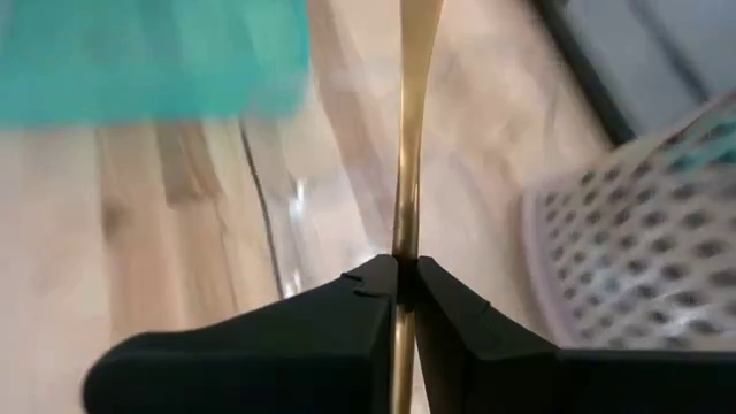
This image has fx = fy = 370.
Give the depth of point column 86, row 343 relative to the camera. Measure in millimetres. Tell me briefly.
From where the picture was taken, point column 86, row 343 is about 233 millimetres away.
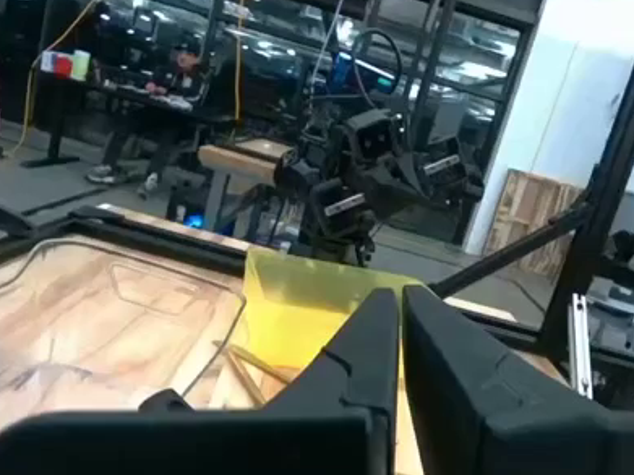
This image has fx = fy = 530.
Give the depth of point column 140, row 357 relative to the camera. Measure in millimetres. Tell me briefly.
From where the picture was taken, point column 140, row 357 is about 521 millimetres away.
